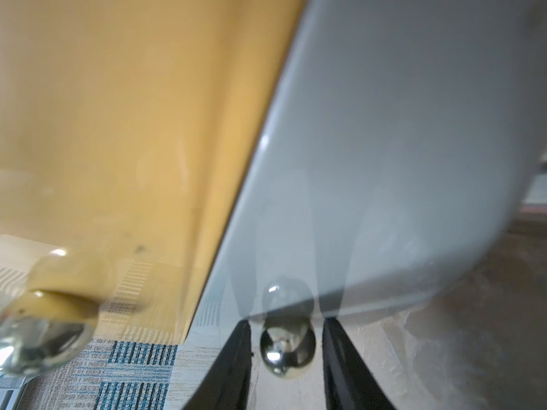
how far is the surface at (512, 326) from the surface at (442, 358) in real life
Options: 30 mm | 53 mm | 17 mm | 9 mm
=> 30 mm
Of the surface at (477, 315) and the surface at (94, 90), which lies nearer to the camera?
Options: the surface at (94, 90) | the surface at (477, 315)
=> the surface at (94, 90)
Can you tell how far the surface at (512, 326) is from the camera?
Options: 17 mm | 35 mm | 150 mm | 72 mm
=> 72 mm
